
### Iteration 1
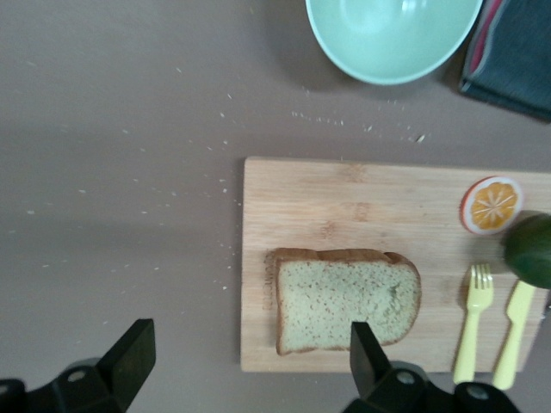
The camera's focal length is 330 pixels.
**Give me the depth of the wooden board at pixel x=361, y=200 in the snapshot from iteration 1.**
307 millimetres


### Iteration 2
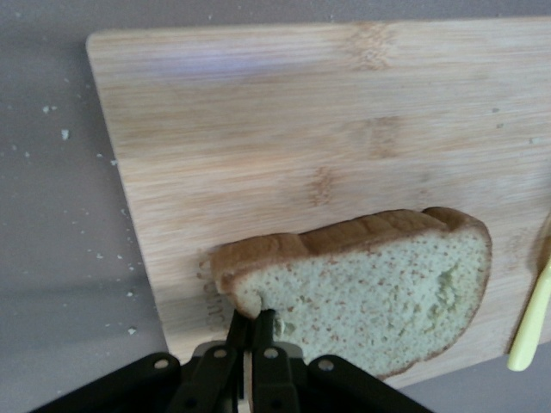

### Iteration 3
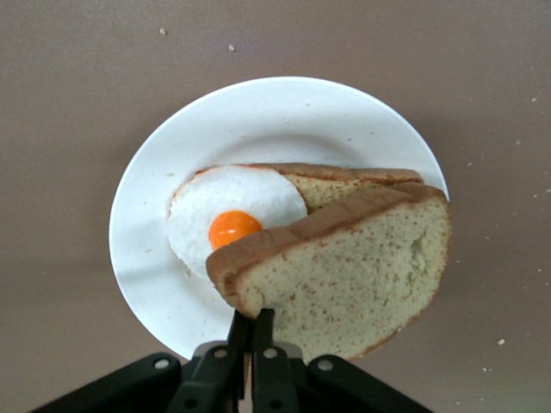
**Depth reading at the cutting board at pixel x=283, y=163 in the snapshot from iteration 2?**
139 millimetres


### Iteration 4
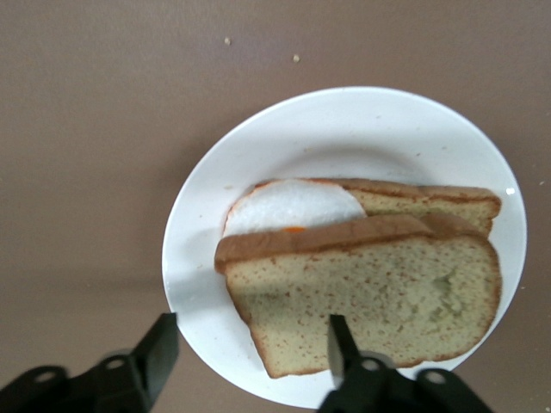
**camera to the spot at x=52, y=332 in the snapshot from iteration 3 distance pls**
272 millimetres

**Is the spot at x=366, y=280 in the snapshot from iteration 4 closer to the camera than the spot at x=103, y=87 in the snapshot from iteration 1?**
yes

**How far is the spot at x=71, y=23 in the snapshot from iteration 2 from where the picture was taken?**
111 millimetres

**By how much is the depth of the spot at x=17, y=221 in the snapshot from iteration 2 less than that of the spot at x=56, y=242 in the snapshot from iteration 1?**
187 millimetres

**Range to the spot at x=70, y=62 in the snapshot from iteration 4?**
194 millimetres

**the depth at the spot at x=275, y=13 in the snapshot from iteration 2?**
125 millimetres

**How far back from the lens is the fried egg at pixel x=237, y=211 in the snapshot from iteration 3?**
208 millimetres

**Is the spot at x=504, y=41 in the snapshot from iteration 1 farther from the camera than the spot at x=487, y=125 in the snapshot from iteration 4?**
yes

